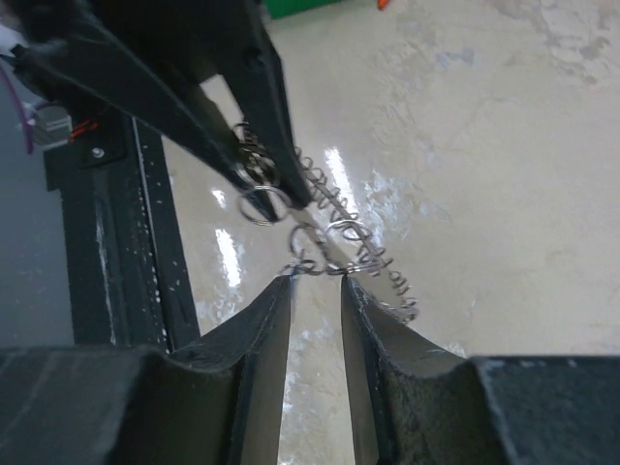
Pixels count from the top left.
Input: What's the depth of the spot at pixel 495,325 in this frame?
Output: Depth: 44.0cm.
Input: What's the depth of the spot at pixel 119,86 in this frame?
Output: Depth: 12.3cm.
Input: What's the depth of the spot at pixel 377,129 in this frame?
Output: Depth: 52.1cm.
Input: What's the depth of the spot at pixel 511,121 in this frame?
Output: Depth: 51.0cm.
